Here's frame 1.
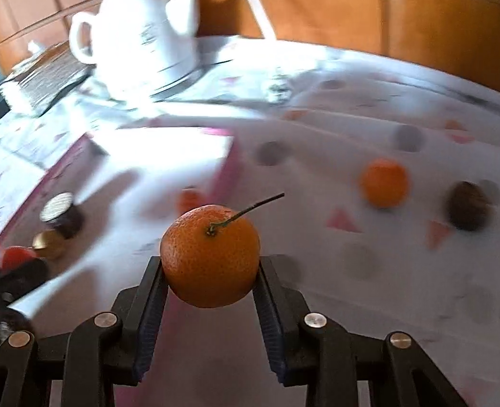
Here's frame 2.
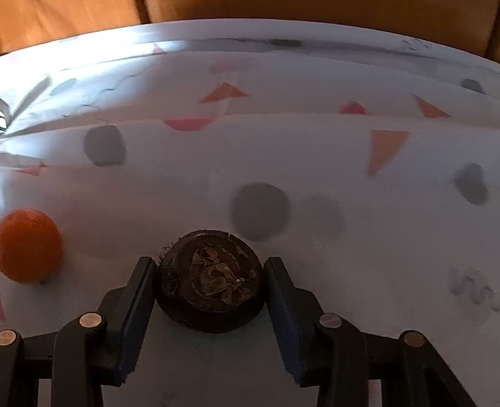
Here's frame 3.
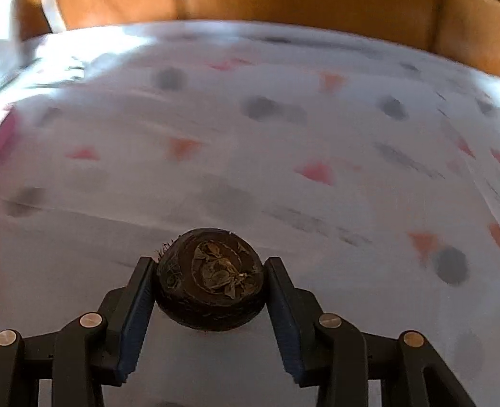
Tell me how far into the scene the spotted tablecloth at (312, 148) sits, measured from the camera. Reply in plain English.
Roughly 22.5 centimeters from the viewpoint.

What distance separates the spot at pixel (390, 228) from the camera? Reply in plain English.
The spot at pixel (390, 228) sits about 18.0 centimeters away.

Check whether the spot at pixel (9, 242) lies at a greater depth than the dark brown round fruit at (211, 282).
yep

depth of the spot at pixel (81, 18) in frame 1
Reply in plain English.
Looks like 32.7 centimeters.

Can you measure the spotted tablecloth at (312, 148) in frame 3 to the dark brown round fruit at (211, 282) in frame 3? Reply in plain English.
I'd say 15.4 centimeters.

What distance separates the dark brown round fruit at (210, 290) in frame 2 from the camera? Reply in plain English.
The depth is 10.2 centimeters.

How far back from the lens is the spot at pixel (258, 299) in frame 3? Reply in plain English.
10.6 centimeters.

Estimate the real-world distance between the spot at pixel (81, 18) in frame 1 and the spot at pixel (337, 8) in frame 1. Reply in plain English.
Just about 38.0 centimeters.

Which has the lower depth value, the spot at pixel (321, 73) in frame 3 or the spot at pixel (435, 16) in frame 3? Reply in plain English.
It's the spot at pixel (321, 73) in frame 3.

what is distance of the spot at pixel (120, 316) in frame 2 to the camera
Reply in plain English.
Roughly 7.7 centimeters from the viewpoint.

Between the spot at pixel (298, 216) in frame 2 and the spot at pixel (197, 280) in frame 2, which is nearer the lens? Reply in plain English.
Going with the spot at pixel (197, 280) in frame 2.

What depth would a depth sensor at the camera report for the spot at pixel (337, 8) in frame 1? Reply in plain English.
32.9 centimeters or so.

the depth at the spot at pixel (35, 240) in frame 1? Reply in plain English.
Depth: 19.4 centimeters.

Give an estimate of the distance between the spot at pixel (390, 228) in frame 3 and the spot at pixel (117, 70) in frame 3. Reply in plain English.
It's about 33.2 centimeters.

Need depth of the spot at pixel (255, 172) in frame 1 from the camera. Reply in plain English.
Estimated at 25.4 centimeters.

